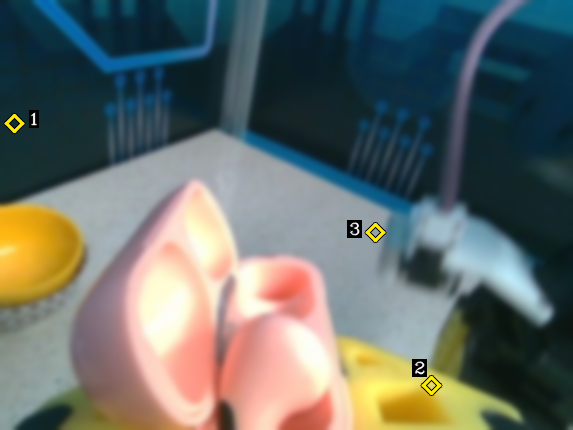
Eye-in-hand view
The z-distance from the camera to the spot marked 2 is 6.6 centimeters.
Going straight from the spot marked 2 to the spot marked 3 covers 56.8 centimeters.
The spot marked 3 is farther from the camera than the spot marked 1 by 14.3 centimeters.
